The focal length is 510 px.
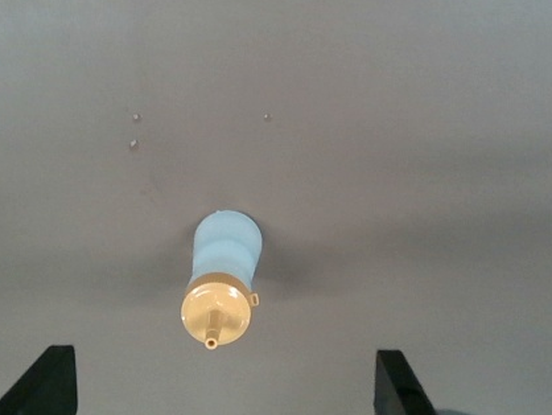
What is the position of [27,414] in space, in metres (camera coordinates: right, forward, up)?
(-0.058, 0.120, -0.048)

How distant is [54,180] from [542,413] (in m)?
0.611

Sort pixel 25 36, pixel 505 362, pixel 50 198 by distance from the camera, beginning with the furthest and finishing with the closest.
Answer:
pixel 505 362 → pixel 50 198 → pixel 25 36

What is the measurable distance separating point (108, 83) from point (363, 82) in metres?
0.252

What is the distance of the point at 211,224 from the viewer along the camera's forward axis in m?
0.510

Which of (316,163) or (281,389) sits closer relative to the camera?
(316,163)

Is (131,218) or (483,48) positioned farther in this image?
(131,218)

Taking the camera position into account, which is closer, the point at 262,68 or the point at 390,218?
the point at 262,68

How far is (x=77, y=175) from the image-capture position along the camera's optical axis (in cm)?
52.0

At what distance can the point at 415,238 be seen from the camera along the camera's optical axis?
55.0 cm

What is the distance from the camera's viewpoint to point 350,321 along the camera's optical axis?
0.577 metres

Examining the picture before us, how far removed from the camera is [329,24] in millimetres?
482

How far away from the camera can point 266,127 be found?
0.510 m

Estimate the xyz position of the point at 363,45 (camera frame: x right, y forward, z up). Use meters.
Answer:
(0.085, 0.489, 0.157)

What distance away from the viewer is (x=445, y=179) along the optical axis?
0.531 meters

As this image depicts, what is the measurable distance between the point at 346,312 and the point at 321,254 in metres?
0.075

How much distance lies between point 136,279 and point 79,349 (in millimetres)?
111

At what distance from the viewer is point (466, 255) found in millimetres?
557

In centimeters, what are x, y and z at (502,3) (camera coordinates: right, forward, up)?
(21.7, 48.0, 19.6)

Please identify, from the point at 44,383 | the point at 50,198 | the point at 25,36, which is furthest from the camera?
the point at 50,198

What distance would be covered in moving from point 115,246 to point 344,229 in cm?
24.3

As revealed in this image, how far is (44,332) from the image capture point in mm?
573

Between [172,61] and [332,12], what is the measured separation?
0.161 meters
